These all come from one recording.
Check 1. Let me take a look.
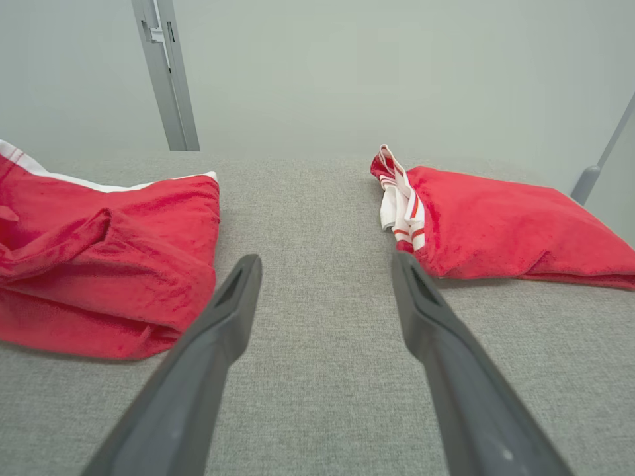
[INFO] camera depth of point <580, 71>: 651 mm
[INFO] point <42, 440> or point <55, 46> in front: point <42, 440>
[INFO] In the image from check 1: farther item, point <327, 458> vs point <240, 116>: point <240, 116>
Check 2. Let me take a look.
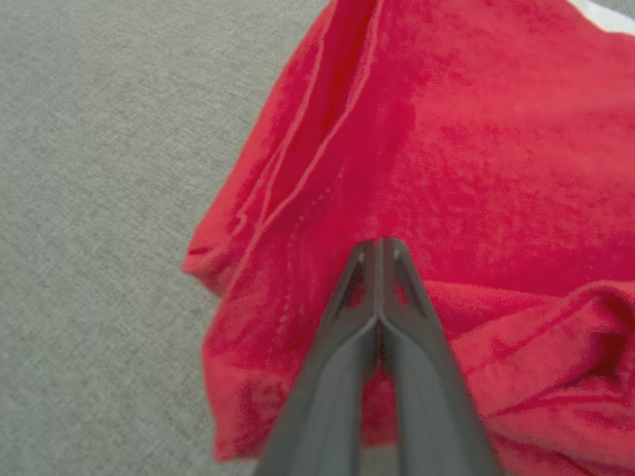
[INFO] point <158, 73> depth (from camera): 211 mm
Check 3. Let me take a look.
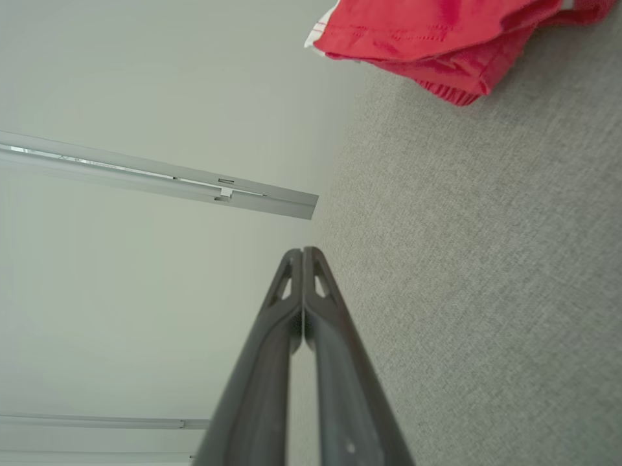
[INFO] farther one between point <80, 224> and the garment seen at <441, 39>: point <80, 224>
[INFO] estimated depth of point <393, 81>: 284 mm
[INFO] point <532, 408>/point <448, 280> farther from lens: point <448, 280>
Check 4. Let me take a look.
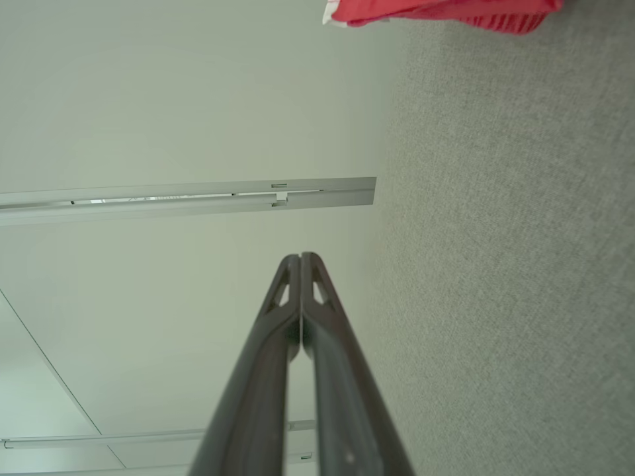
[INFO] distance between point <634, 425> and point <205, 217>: 748 mm
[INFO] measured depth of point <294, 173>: 722 mm
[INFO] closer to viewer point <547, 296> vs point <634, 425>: point <634, 425>
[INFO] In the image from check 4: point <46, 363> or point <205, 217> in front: point <205, 217>
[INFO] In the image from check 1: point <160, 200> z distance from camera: 239 mm
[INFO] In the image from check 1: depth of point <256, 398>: 177 mm
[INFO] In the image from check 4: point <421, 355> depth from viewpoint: 288 mm
